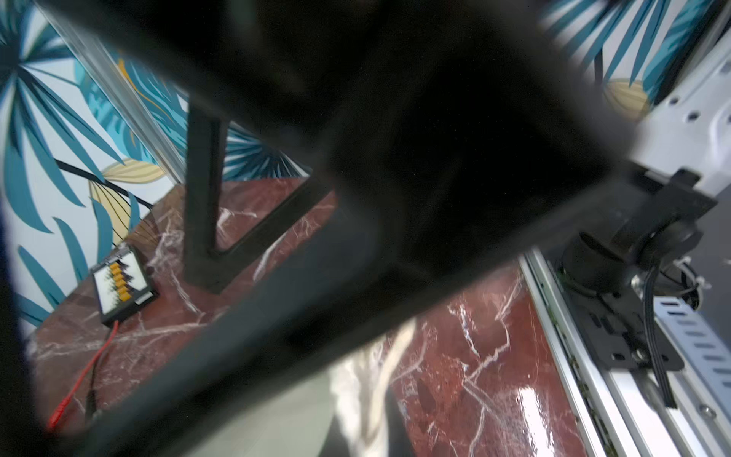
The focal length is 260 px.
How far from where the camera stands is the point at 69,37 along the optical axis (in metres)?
0.453

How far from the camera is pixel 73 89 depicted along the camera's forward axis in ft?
1.528

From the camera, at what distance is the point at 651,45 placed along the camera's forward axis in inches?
17.17

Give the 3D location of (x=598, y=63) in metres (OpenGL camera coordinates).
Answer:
(0.412, 0.272, -0.451)

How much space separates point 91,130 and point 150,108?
11.1 cm

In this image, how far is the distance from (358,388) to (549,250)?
306 millimetres

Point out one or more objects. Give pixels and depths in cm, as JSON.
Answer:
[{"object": "small black board", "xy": [122, 284], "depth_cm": 39.8}]

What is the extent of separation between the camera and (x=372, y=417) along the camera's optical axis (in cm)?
17.2

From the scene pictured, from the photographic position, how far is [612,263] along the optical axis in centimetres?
26.3

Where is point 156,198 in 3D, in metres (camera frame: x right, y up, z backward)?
(-0.493, 0.065, -0.606)

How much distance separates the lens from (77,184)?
46.5cm

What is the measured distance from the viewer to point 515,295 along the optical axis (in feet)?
1.051

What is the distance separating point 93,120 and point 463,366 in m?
0.745

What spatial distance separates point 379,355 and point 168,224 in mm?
501

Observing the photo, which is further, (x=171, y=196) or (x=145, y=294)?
(x=171, y=196)

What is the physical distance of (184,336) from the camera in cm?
34.5

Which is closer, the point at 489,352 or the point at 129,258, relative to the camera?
the point at 489,352

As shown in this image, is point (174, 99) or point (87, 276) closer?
point (87, 276)
